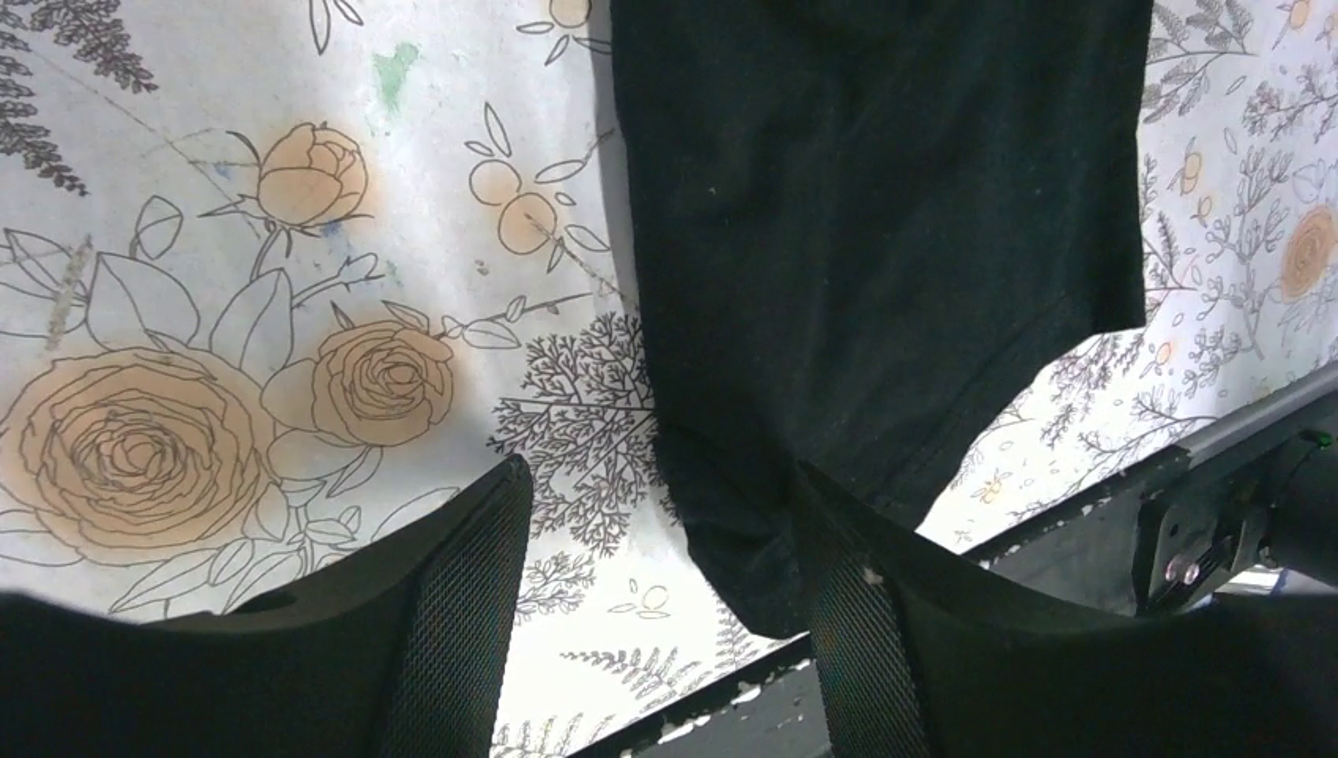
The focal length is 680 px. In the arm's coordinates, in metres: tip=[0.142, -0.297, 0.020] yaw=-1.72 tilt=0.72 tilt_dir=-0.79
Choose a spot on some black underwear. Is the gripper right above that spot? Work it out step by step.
Black underwear: pixel (884, 237)
Where the gripper would land: (631, 445)
Offset right in the image ≈ 0.068 m
Offset up in the image ≈ 0.047 m
Image right, in the arm's axes = (cos(yaw), sin(yaw)) = (cos(-1.72), sin(-1.72)) = (-0.149, -0.989)
Image up, in the arm's axes = (-sin(yaw), cos(yaw)) = (0.989, -0.149)
Move = offset right × image right + offset up × image up = 0.068 × (-0.149, -0.989) + 0.047 × (0.989, -0.149) = (0.036, -0.074) m
Target = tip + move = (0.142, -0.297) + (0.036, -0.074) = (0.178, -0.371) m
Distance to move = √(0.036² + (-0.074)²) = 0.082 m
Lined up (within 0.02 m)? 0.082 ≥ 0.02, so no
